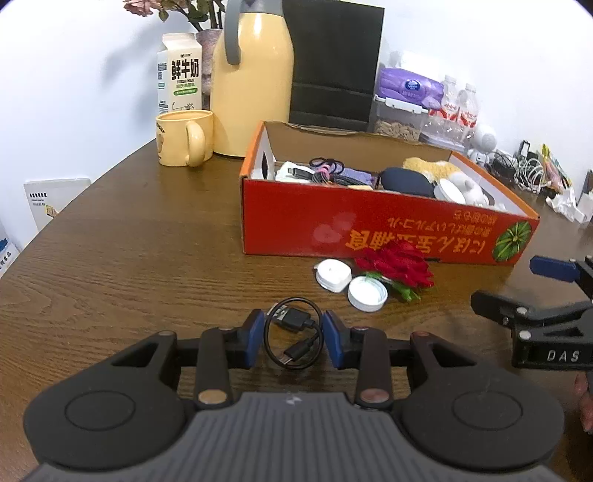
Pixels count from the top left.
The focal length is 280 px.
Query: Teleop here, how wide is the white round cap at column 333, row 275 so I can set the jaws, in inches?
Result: 1.2in
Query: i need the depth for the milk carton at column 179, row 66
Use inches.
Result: 15.8in
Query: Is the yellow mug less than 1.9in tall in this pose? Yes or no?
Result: no
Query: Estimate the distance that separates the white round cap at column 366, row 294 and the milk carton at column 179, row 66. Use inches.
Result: 19.8in
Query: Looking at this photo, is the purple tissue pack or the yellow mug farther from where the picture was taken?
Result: the purple tissue pack
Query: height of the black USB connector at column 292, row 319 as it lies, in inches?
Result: 0.7in
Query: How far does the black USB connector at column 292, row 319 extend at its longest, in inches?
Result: 0.9in
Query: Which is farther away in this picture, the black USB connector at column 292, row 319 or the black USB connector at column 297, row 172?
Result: the black USB connector at column 297, row 172
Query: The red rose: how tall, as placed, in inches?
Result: 1.3in
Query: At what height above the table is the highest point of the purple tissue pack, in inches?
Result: 6.9in
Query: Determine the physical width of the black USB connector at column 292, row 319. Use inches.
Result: 0.6in
